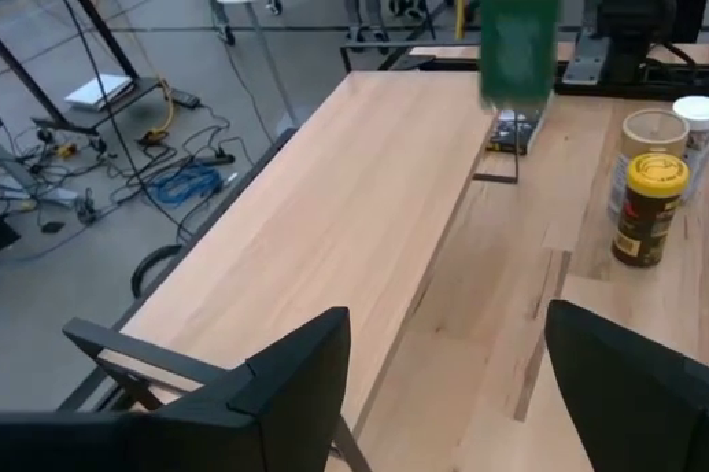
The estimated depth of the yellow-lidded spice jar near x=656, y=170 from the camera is 38 centimetres.
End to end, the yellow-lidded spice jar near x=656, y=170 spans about 11 centimetres.
